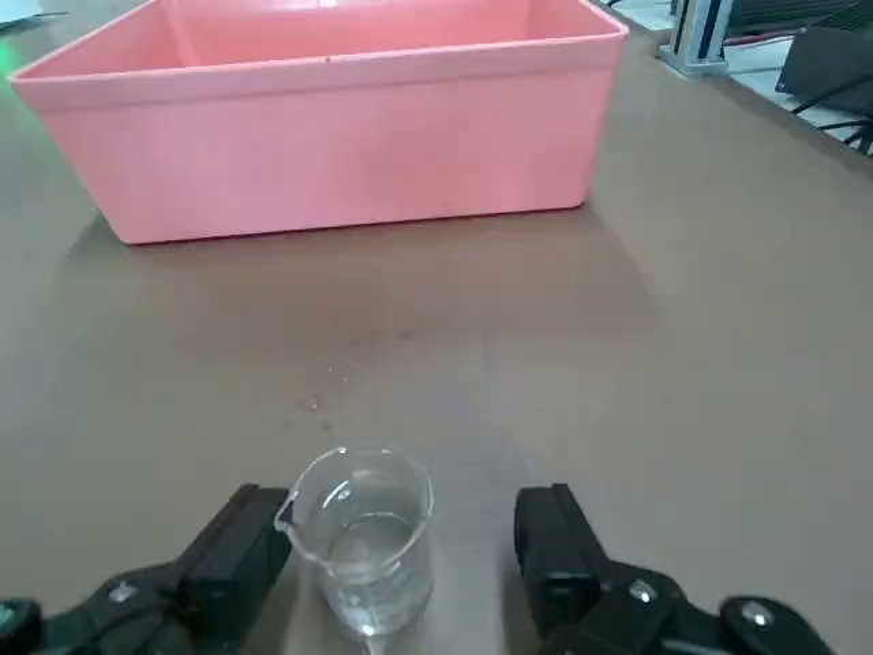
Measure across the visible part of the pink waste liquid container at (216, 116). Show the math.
Physical size ≈ 29.9 cm
Edge pixels: (48, 130), (610, 83)
Size in the image = √((610 - 48)² + (130 - 83)²) = 564 px
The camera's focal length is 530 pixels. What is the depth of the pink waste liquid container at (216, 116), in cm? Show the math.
Distance = focal length · physical size / size in the image = 530 · 29.9 / 564 = 28.1 cm
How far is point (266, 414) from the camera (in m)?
0.224
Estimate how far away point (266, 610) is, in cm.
16.4
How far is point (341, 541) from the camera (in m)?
0.180
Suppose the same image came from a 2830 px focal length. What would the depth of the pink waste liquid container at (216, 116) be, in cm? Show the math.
Distance = focal length · physical size / size in the image = 2830 · 29.9 / 564 = 150.0 cm
